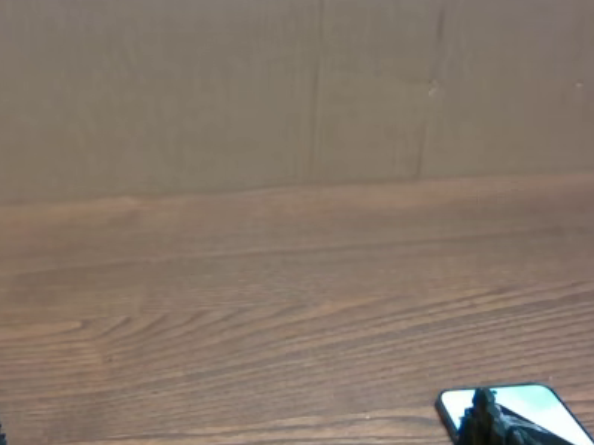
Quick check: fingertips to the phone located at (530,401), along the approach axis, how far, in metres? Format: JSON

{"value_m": 0.157}

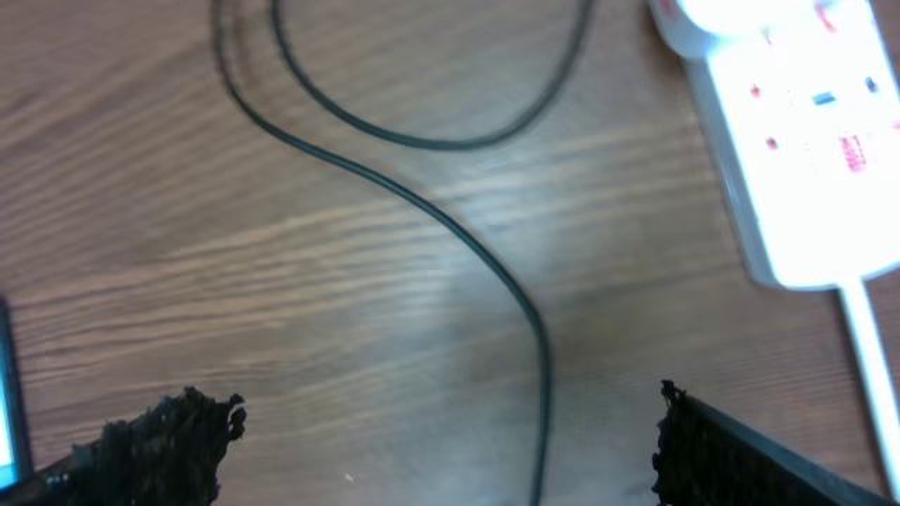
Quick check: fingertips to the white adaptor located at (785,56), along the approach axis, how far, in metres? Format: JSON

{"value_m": 0.124}

